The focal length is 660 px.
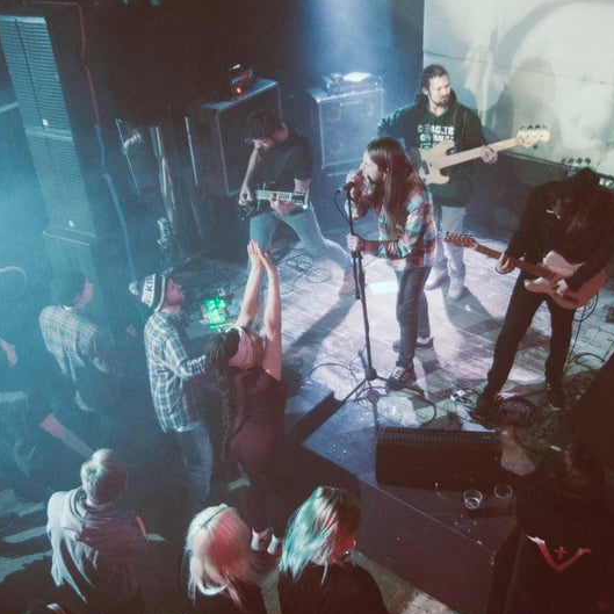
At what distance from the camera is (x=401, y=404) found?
4162mm

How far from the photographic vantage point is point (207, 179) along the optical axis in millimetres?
6039

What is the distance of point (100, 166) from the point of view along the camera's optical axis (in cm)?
490

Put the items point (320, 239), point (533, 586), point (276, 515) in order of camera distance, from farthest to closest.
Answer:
point (320, 239), point (276, 515), point (533, 586)

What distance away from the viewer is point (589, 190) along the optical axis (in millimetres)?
3385

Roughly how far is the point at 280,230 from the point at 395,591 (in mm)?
3733

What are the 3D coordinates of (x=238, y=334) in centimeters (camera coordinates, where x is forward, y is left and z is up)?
(315, 33, -13)

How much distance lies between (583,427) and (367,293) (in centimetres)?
238

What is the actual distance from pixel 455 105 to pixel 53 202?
317 centimetres

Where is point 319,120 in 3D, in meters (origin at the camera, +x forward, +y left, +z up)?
(6.18, -0.12, 1.76)

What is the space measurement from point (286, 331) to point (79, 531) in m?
2.62

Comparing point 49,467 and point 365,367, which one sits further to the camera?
point 365,367

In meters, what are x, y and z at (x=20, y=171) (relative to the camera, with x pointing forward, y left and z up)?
(5.17, 2.26, 1.07)

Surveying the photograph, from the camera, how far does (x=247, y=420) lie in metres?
3.23

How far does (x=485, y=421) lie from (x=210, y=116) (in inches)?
135

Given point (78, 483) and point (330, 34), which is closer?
point (78, 483)

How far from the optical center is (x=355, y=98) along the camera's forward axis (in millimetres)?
6184

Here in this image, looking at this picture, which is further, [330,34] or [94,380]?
[330,34]

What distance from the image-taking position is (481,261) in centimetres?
578

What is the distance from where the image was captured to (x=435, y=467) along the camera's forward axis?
126 inches

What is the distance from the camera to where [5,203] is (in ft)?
16.7

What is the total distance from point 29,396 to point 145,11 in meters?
3.53

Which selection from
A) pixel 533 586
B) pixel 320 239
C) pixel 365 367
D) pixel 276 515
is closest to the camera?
pixel 533 586
